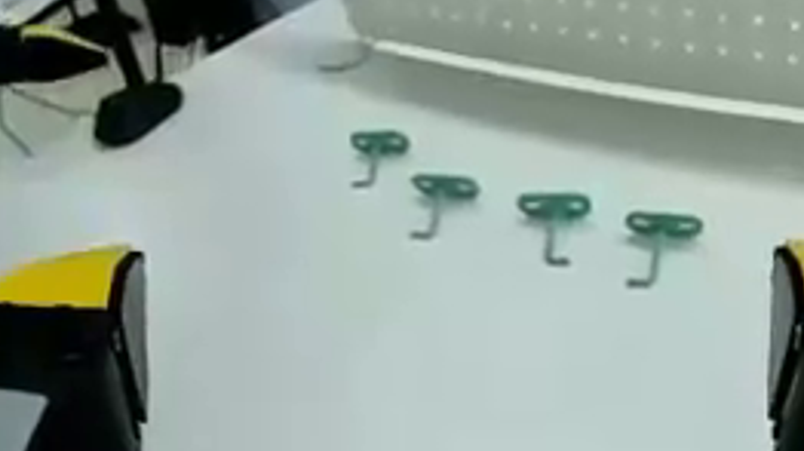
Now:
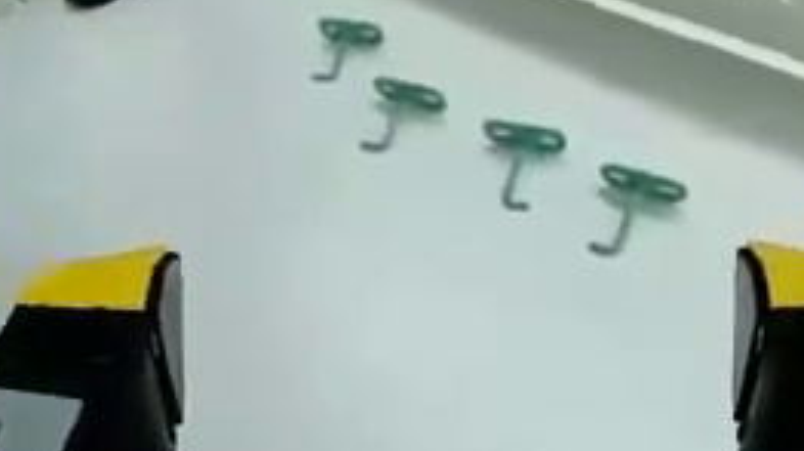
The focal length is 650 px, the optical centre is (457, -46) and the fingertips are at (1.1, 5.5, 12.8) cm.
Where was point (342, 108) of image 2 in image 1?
[383, 208]
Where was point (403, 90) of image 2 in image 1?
[440, 183]
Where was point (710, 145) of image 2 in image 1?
[715, 188]
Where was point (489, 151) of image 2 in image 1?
[524, 223]
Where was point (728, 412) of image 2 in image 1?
[764, 411]
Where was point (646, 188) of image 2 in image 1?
[668, 227]
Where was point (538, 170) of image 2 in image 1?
[570, 231]
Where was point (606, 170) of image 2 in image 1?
[630, 218]
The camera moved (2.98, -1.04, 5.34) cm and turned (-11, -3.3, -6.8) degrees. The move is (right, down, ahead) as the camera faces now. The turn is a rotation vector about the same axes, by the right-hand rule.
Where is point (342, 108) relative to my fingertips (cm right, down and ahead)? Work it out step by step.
Match in image 1: (383, 208)
Lens distortion: small
Corrected for the turn = (383, 208) rotated by (11, 3.3, 6.8) degrees = (403, 64)
Disparity in x = 403 - 342 = 61 px
Pixels from centre = 403 - 457 = -54 px
Depth = (focal length * move right - pixels from centre * move ahead) / disparity = (650 * 2.98 - (-54) * 5.34) / 61 = (1937 - (-288.36)) / 61 = 2225.36 / 61 = 36.5 cm
Right of the camera: about -6.7 cm
Down from the camera: about 9.0 cm
From the fingertips = (right, down, depth) - fingertips = (-6.7, 9.0, 36.5) - (1.1, 5.5, 12.8) = (-7.8, 3.5, 23.7) cm
Is that point where the fingertips would close? no
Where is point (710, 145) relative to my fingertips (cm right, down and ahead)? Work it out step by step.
Match in image 1: (715, 188)
Lens distortion: too large to triangulate
Depth by eye: about 31.8 cm
Right of the camera: about 13.5 cm
Down from the camera: about 10.2 cm
From the fingertips = (right, down, depth) - fingertips = (13.5, 10.2, 31.8) - (1.1, 5.5, 12.8) = (12.4, 4.7, 19.0) cm
Is that point where the fingertips would close? no
